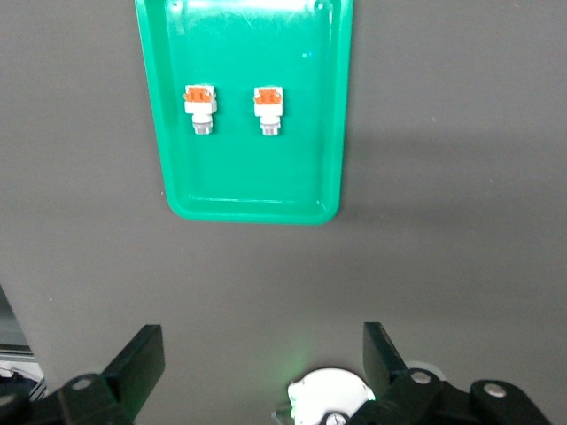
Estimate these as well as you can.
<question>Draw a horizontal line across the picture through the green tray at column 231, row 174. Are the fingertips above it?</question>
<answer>No.</answer>
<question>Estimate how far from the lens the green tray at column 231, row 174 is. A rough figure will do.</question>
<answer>53 cm.</answer>
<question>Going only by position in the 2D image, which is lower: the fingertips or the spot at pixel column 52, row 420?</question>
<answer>The spot at pixel column 52, row 420.</answer>
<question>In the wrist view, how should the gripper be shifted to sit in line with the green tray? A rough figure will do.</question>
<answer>7 cm left; 9 cm up.</answer>
